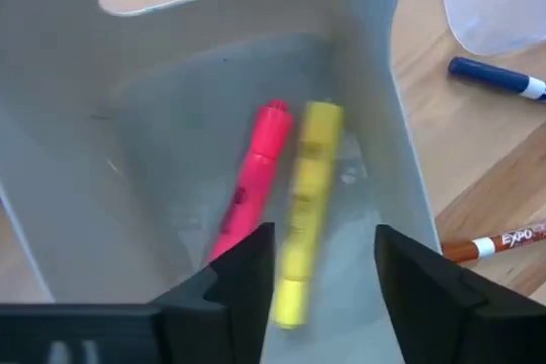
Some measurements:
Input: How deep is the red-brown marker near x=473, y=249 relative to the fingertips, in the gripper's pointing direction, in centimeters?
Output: 7.5 cm
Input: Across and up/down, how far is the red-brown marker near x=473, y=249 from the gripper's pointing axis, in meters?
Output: Right 0.093 m, then down 0.048 m
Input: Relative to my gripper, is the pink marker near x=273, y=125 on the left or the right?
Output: Left
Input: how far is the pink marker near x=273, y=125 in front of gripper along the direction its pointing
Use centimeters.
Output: 6.7 cm
